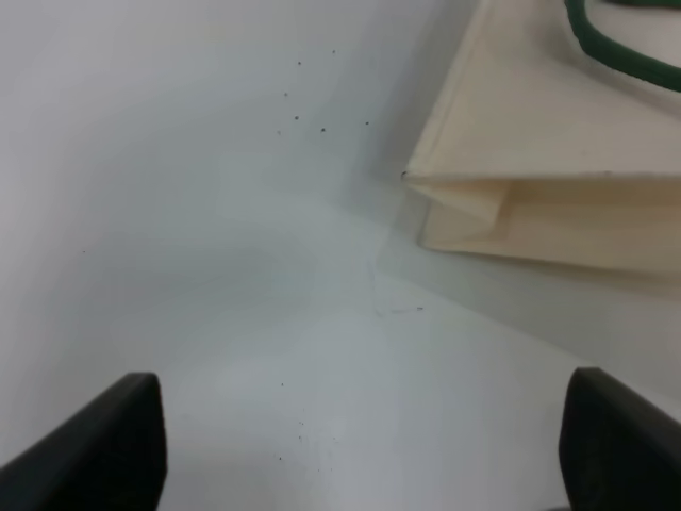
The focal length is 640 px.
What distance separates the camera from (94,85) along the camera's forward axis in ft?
1.649

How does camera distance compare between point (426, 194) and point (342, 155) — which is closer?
point (426, 194)

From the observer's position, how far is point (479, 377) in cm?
37.8

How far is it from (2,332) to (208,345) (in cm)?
12.6

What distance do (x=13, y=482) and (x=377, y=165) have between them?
392 millimetres

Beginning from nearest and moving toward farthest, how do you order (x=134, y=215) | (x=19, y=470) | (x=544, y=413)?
(x=19, y=470), (x=544, y=413), (x=134, y=215)

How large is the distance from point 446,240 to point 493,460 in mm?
133

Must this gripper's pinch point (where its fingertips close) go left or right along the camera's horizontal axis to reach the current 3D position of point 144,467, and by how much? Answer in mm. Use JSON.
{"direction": "left", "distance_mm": 38}

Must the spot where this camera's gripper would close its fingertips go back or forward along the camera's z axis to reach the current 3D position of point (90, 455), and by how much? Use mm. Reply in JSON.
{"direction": "back", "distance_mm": 31}

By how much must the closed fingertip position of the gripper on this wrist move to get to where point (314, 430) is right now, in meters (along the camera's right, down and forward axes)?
(-0.021, 0.066, 0.238)

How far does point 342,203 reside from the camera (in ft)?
1.453

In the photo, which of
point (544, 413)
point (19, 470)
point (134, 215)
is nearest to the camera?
point (19, 470)

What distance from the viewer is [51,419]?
0.367 metres

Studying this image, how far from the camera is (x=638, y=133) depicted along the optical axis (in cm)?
38.9

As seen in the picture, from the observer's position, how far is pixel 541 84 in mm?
421

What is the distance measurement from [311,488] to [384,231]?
17.0 centimetres

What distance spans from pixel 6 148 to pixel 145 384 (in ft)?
1.400

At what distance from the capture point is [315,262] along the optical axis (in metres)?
0.419

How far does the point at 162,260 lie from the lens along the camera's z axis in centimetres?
42.1

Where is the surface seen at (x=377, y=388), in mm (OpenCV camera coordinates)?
(18, 75, 374)

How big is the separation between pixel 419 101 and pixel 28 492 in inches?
17.58

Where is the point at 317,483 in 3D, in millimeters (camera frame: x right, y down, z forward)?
(-15, 120, 347)

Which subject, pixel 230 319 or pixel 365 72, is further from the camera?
pixel 365 72

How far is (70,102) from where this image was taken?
49.4 cm

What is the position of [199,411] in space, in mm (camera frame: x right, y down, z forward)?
(-83, 86, 368)

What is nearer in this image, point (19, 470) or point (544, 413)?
point (19, 470)

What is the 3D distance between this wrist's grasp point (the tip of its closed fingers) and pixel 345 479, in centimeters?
24.1
